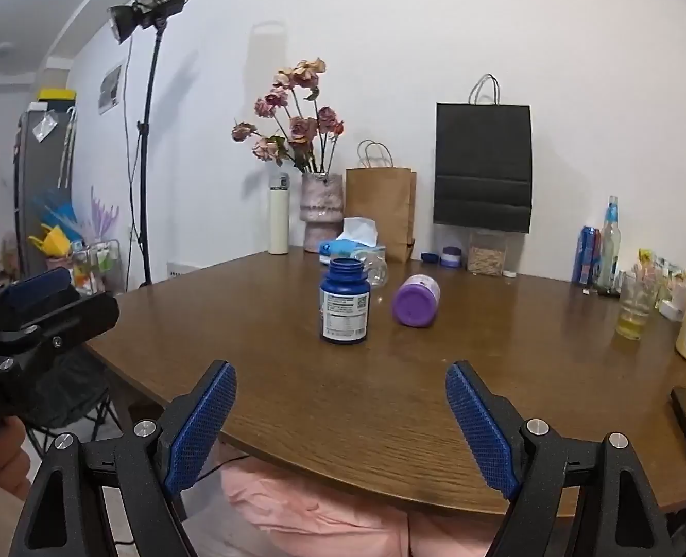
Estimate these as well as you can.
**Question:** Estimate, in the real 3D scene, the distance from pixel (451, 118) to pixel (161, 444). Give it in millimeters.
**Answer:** roughly 816 mm

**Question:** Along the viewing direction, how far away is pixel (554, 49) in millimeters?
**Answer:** roughly 567 mm

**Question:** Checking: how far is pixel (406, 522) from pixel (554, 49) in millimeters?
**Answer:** roughly 1083 mm

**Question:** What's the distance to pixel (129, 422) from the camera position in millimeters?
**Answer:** roughly 427 mm

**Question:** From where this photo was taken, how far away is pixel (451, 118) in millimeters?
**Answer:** roughly 676 mm

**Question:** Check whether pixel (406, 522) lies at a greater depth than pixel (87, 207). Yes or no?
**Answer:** no

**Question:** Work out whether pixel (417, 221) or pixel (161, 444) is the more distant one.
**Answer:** pixel (417, 221)

